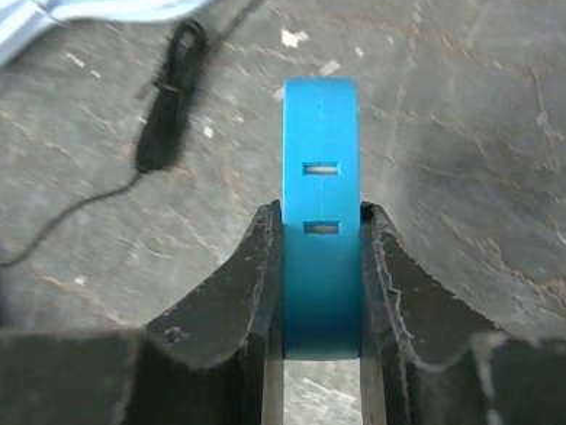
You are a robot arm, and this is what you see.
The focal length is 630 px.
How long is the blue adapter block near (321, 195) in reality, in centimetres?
6.0
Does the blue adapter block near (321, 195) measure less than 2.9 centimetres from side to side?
Yes.
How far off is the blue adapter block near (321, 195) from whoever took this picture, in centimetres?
13.0
